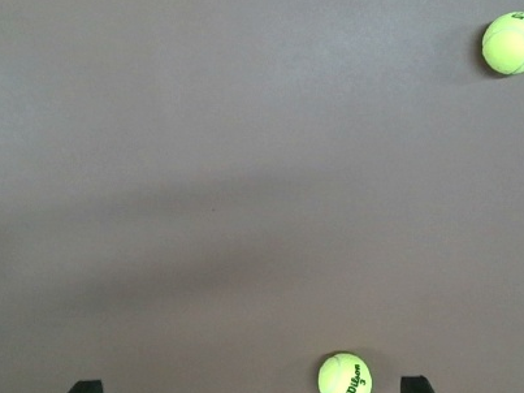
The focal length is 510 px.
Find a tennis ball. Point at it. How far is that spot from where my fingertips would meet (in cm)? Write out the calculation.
Where the fingertips would meet: pixel (253, 385), depth ≈ 16.4 cm
Tennis ball: pixel (515, 40), depth ≈ 53.8 cm
Forward = object depth - fingertip depth = 53.8 - 16.4 = 37.4 cm
Right of the fingertips ≈ 25.7 cm
Down from the fingertips ≈ -23.4 cm
Straight-line distance = √(forward² + right² + down²) = √(37.4² + 25.7² + (-23.4)²) = 51.1 cm
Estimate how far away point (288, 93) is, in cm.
60.9
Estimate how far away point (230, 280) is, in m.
0.658
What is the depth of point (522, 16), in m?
0.541
